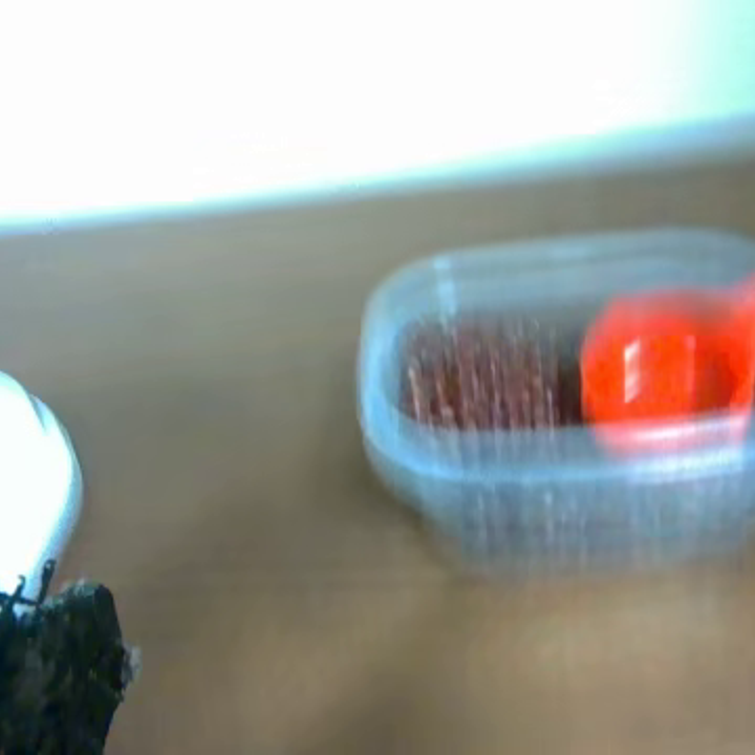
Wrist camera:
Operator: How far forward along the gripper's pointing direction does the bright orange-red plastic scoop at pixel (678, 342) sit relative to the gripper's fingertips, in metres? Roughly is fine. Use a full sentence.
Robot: The bright orange-red plastic scoop at pixel (678, 342) lies ahead of the gripper tips, along the gripper axis, by 0.17 m.
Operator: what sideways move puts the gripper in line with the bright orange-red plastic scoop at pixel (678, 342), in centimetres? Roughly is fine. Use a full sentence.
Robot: The horizontal offset in the image from the tool tip to the bright orange-red plastic scoop at pixel (678, 342) is 8 cm to the right.
